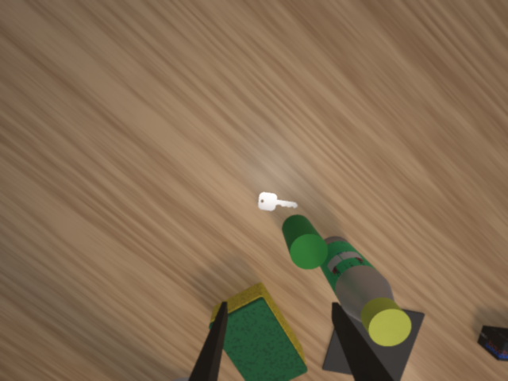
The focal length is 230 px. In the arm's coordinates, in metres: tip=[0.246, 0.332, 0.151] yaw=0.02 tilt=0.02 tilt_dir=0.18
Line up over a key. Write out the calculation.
Key: at (272, 202)
Where the gripper would land: (266, 224)
Gap right in the image ≈ 0.008 m
Gap up in the image ≈ 0.028 m
Image right, in the arm's axes = (cos(yaw), sin(yaw)) = (cos(0.02), sin(0.02)) = (1.000, 0.020)
Image up, in the arm's axes = (-sin(yaw), cos(yaw)) = (-0.020, 1.000)
Move = gap right × image right + gap up × image up = 0.008 × (1.000, 0.020) + 0.028 × (-0.020, 1.000) = (0.007, 0.028) m
Target = tip + move = (0.246, 0.332) + (0.007, 0.028) = (0.253, 0.360) m
Length of the move = √(0.007² + 0.028²) = 0.029 m
Lined up before moving (within 0.02 m)? 0.029 ≥ 0.02, so no
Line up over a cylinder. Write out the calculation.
Cylinder: at (304, 242)
Where the gripper would land: (266, 224)
Gap right in the image ≈ 0.032 m
Gap up in the image ≈ 0.004 m
Image right, in the arm's axes = (cos(yaw), sin(yaw)) = (cos(0.02), sin(0.02)) = (1.000, 0.020)
Image up, in the arm's axes = (-sin(yaw), cos(yaw)) = (-0.020, 1.000)
Move = gap right × image right + gap up × image up = 0.032 × (1.000, 0.020) + 0.004 × (-0.020, 1.000) = (0.032, 0.005) m
Target = tip + move = (0.246, 0.332) + (0.032, 0.005) = (0.278, 0.337) m
Length of the move = √(0.032² + 0.005²) = 0.032 m
Lined up before moving (within 0.02 m)? 0.032 ≥ 0.02, so no
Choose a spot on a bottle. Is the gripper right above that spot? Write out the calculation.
Bottle: at (364, 293)
Where the gripper would land: (266, 224)
Gap right in the image ≈ 0.073 m
Gap up in the image ≈ -0.024 m
Image right, in the arm's axes = (cos(yaw), sin(yaw)) = (cos(0.02), sin(0.02)) = (1.000, 0.020)
Image up, in the arm's axes = (-sin(yaw), cos(yaw)) = (-0.020, 1.000)
Move = gap right × image right + gap up × image up = 0.073 × (1.000, 0.020) + (-0.024) × (-0.020, 1.000) = (0.073, -0.023) m
Target = tip + move = (0.246, 0.332) + (0.073, -0.023) = (0.319, 0.309) m
Length of the move = √(0.073² + (-0.023)²) = 0.077 m
Lined up (within 0.02 m)? 0.077 ≥ 0.02, so no
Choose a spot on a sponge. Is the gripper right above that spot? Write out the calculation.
Sponge: at (260, 337)
Where the gripper would land: (266, 224)
Gap right in the image ≈ -0.008 m
Gap up in the image ≈ -0.120 m
Image right, in the arm's axes = (cos(yaw), sin(yaw)) = (cos(0.02), sin(0.02)) = (1.000, 0.020)
Image up, in the arm's axes = (-sin(yaw), cos(yaw)) = (-0.020, 1.000)
Move = gap right × image right + gap up × image up = -0.008 × (1.000, 0.020) + (-0.120) × (-0.020, 1.000) = (-0.006, -0.120) m
Target = tip + move = (0.246, 0.332) + (-0.006, -0.120) = (0.240, 0.212) m
Length of the move = √((-0.006)² + (-0.120)²) = 0.120 m
Lined up (within 0.02 m)? 0.120 ≥ 0.02, so no
